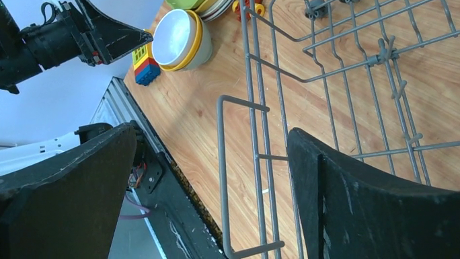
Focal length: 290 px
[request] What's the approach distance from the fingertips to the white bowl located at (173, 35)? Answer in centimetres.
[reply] Estimated 36.6 centimetres.
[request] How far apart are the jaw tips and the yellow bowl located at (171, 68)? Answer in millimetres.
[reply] It measures 405 millimetres.
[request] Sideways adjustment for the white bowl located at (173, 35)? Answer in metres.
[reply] It comes to 0.088 metres to the left.
